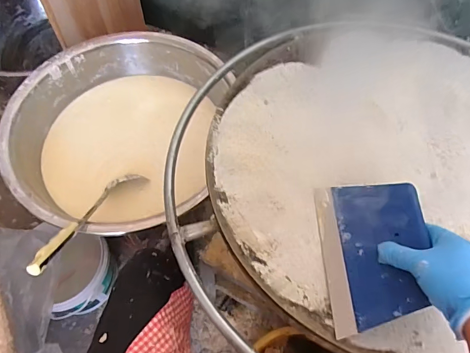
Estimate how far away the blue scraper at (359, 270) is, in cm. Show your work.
Endpoints: (370, 184), (370, 329)
Physical size ≈ 17.8 cm
Apparent size = 329 − 184 = 145 px
Focal length ≈ 360 px
Distance from the camera = focal length × physical size ÷ apparent size = 360 × 17.8 ÷ 145 = 44.2 cm
